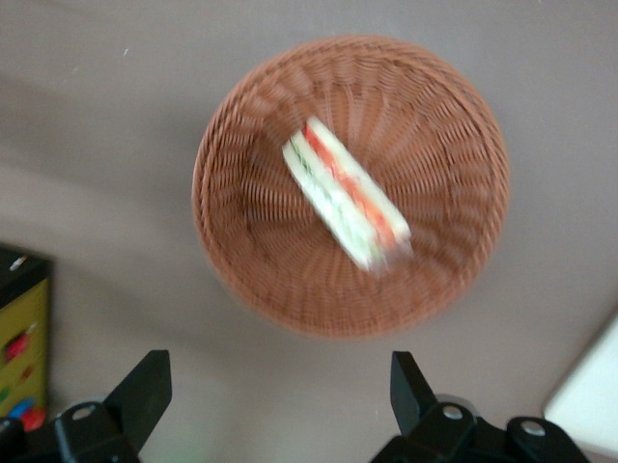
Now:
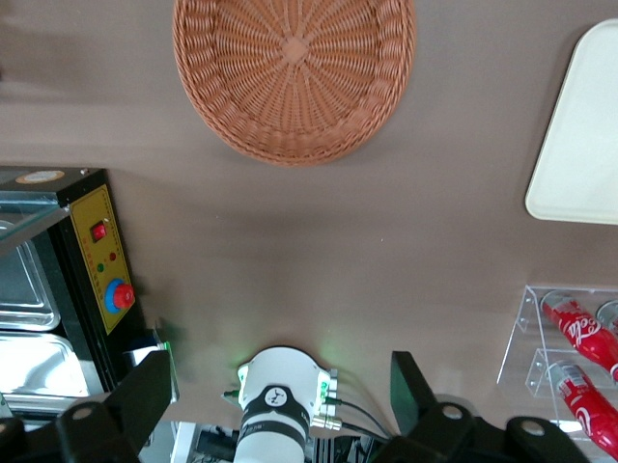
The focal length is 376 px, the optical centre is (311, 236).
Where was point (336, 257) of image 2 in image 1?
[318, 418]
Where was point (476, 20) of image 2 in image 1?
[556, 225]
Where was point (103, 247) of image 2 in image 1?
[18, 364]
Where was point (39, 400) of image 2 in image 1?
out of view
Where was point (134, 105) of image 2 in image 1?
[117, 197]
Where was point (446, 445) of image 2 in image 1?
on the gripper
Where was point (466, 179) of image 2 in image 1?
[491, 375]
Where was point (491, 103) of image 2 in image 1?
[542, 309]
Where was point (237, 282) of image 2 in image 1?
[187, 418]
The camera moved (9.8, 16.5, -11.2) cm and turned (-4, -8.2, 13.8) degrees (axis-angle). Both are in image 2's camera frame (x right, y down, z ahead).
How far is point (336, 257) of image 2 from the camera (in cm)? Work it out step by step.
In image 1: (318, 418)
Lens distortion: small
With the camera's turn undone = (318, 418) rotated by (4, 8.2, -13.8) degrees = (411, 377)
Shift in y = 377 - 257 = 120 px
Pixels from centre = 377 - 236 = 141 px
Depth = (focal length * move down - pixels from centre * move ahead) / shift = (376 * 16.5 - 141 * (-11.2)) / 120 = (6204 - (-1579.2)) / 120 = 7783.2 / 120 = 64.9 cm
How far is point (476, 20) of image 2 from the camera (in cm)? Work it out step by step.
In image 1: (556, 225)
Lens distortion: small
With the camera's turn undone = (556, 225) rotated by (4, 8.2, -13.8) degrees = (629, 123)
Shift in x = 629 - 476 = 153 px
Pixels from centre = 629 - 311 = 318 px
Depth = (focal length * move right - pixels from centre * move ahead) / shift = (376 * 9.8 - 318 * (-11.2)) / 153 = (3684.8 - (-3561.6)) / 153 = 7246.4 / 153 = 47.4 cm
